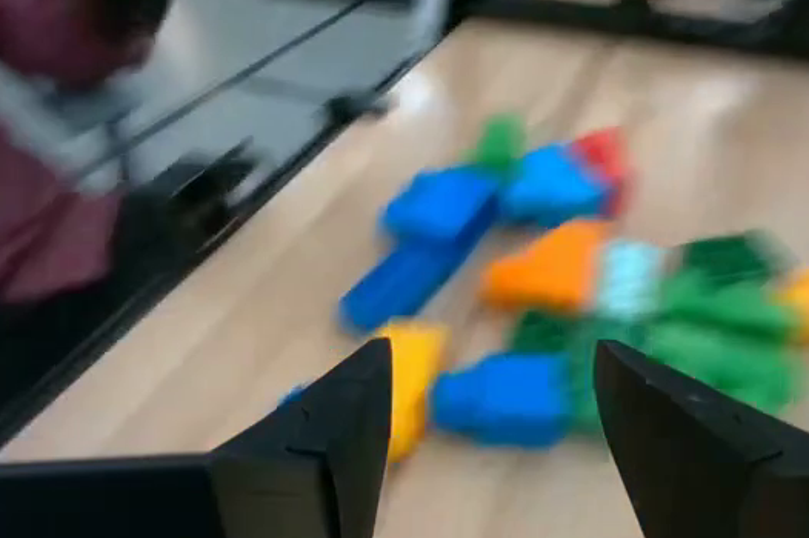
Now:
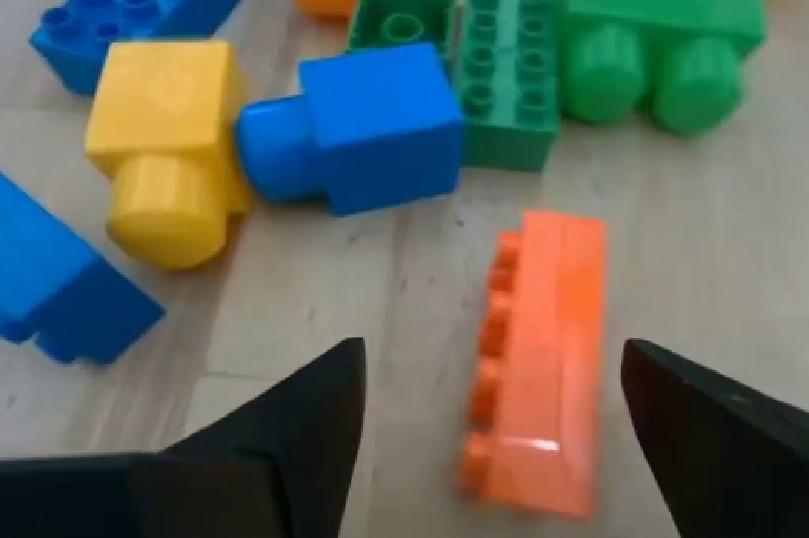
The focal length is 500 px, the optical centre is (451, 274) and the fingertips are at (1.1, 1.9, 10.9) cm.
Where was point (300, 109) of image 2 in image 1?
[472, 384]
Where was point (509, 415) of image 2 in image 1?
out of view
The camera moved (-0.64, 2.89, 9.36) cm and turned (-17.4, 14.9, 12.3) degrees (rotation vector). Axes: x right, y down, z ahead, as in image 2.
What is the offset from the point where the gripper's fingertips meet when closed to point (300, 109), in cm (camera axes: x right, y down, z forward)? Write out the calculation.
Match in image 1: (472, 384)
Lens distortion: small
Without the rotation = (472, 384) rotated by (17.4, -14.9, -12.3) degrees = (348, 238)
Shift in y = 238 - 109 = 129 px
Pixels from centre = 238 - 274 = -36 px
Depth = (focal length * move down - pixels from centre * move ahead) / shift = (500 * 2.89 - (-36) * 9.36) / 129 = (1445 - (-336.96)) / 129 = 1781.96 / 129 = 13.8 cm
Right of the camera = (x - centre x) * depth / focal length = (300 - 451) * 13.8 / 500 = -4.2 cm
Down from the camera = (y - centre y) * depth / focal length = (109 - 274) * 13.8 / 500 = -4.6 cm
From the fingertips = (right, down, depth) - fingertips = (-4.2, -4.6, 13.8) - (1.1, 1.9, 10.9) = (-5.3, -6.5, 2.9) cm
Between the fingers? no
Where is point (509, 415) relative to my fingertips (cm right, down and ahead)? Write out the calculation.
Match in image 1: out of view, so can't triangulate
Depth ~ 10.2 cm
Right of the camera = (x - centre x) * depth / focal length = (509 - 451) * 10.2 / 500 = 1.2 cm
Down from the camera = (y - centre y) * depth / focal length = (415 - 274) * 10.2 / 500 = 2.9 cm
From the fingertips = (right, down, depth) - fingertips = (1.2, 2.9, 10.2) - (1.1, 1.9, 10.9) = (0.1, 1.0, -0.7) cm
Between the fingers? yes
